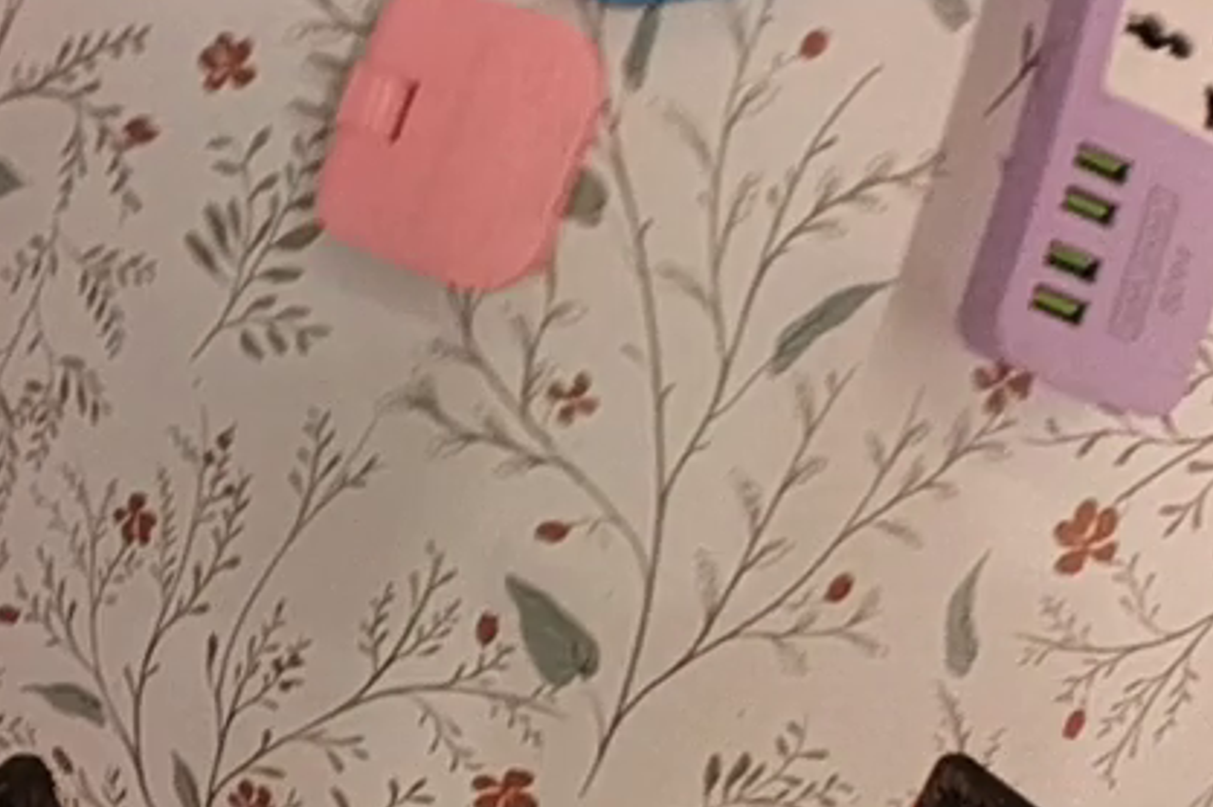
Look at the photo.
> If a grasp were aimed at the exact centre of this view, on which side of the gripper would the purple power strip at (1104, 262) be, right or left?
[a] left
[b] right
b
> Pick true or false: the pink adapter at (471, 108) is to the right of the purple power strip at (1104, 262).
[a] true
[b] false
b
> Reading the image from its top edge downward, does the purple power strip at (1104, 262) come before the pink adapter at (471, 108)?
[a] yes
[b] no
b
